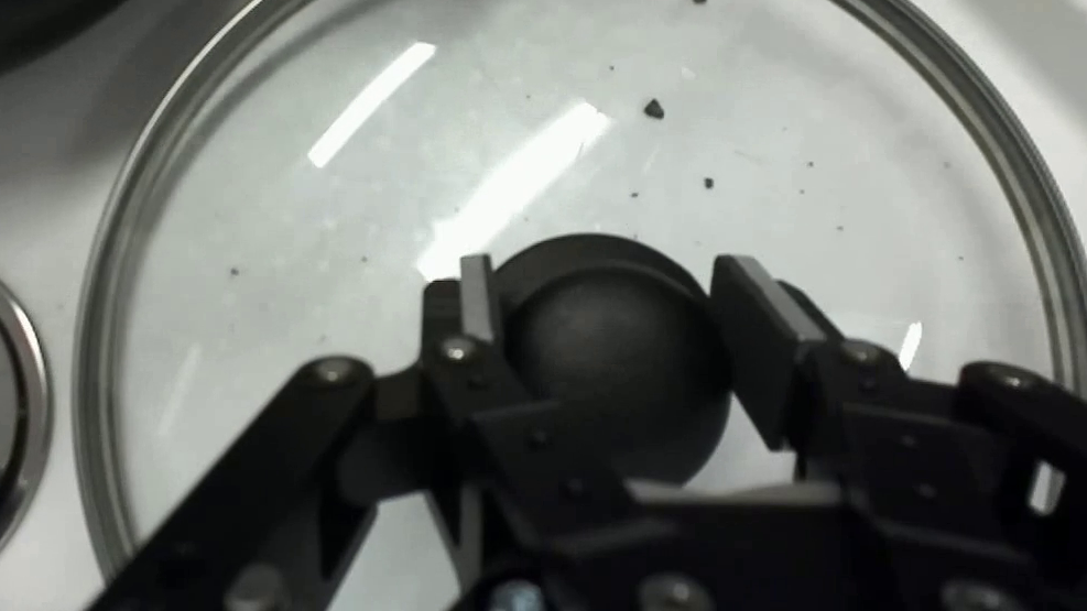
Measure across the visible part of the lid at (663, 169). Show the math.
True size ≈ 23.3 cm
Endpoints: (92, 268), (1008, 110)
Size in pixels = √((1008 - 92)² + (268 - 110)²) = 930 px
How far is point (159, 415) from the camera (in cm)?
21.7
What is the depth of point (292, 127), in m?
0.232
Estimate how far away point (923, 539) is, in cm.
8.1
